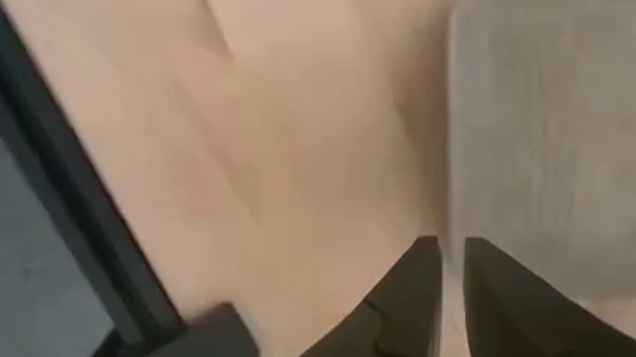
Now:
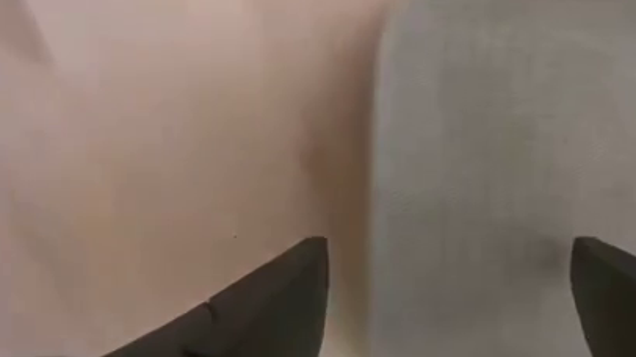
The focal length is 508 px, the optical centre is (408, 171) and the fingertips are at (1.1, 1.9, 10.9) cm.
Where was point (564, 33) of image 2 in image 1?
[583, 0]
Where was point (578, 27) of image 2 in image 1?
out of view
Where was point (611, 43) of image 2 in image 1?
[620, 4]
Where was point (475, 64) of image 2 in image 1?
[518, 37]
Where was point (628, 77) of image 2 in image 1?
out of view
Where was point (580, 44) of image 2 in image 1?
[595, 7]
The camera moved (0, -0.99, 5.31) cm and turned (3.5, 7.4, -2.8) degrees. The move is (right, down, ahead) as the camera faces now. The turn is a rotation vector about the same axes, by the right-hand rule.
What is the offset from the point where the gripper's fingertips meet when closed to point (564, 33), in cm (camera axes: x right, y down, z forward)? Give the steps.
Same point in image 1: (583, 0)
Lens distortion: small
With the camera's turn undone = (583, 0) rotated by (-3.5, -7.4, 2.8) degrees = (517, 46)
Parallax in x = 517 - 564 = -47 px
Pixels from centre = 517 - 408 = 109 px
Depth = (focal length · move right - pixels from centre · move ahead) / parallax = (508 · 0 - 109 · 5.31) / (-47) = (0 - 578.79) / (-47) = -578.79 / (-47) = 12.3 cm
Right of the camera = (x - centre x) · depth / focal length = (564 - 408) · 12.3 / 508 = 3.8 cm
Down from the camera = (y - centre y) · depth / focal length = (33 - 171) · 12.3 / 508 = -3.3 cm
From the fingertips = (right, down, depth) - fingertips = (3.8, -3.3, 12.3) - (1.1, 1.9, 10.9) = (2.7, -5.2, 1.4) cm
Between the fingers? no
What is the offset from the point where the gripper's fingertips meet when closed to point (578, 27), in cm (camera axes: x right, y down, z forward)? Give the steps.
Same point in image 1: out of view, so can't triangulate
Estimated depth ≈ 12.3 cm
Right of the camera = (x - centre x) · depth / focal length = (578 - 408) · 12.3 / 508 = 4.1 cm
Down from the camera = (y - centre y) · depth / focal length = (27 - 171) · 12.3 / 508 = -3.5 cm
From the fingertips = (right, down, depth) - fingertips = (4.1, -3.5, 12.3) - (1.1, 1.9, 10.9) = (3.0, -5.4, 1.4) cm
Between the fingers? no
